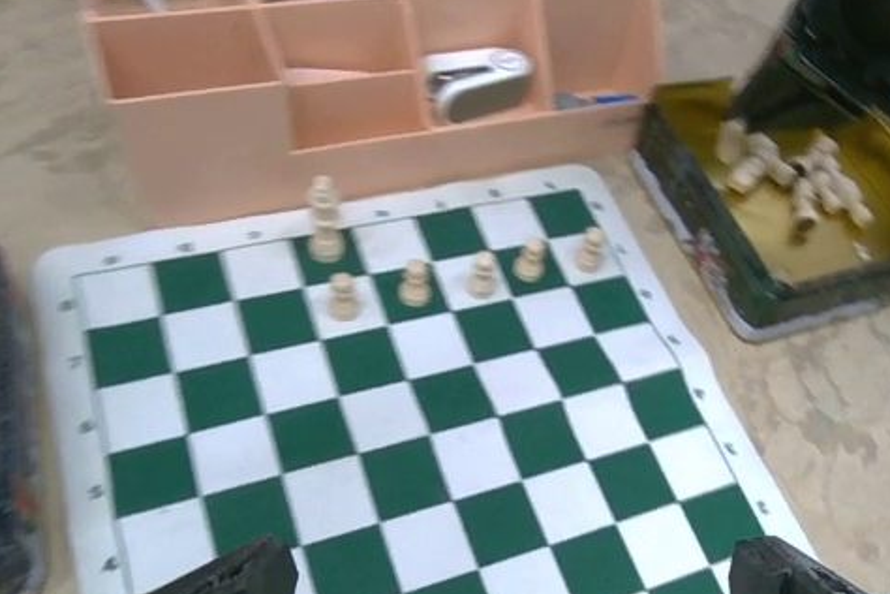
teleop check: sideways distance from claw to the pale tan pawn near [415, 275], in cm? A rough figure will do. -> It comes to 7 cm to the left.
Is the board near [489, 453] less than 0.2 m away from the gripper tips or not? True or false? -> False
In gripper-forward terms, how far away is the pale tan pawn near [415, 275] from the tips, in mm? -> 270 mm along the approach axis.
